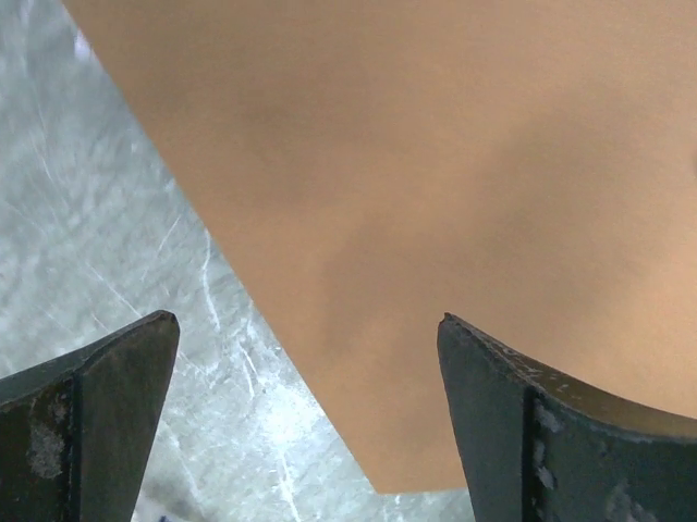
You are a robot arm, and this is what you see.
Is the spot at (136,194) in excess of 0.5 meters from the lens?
No.
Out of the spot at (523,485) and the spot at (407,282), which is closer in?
spot at (523,485)
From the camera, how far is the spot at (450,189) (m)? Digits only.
0.238
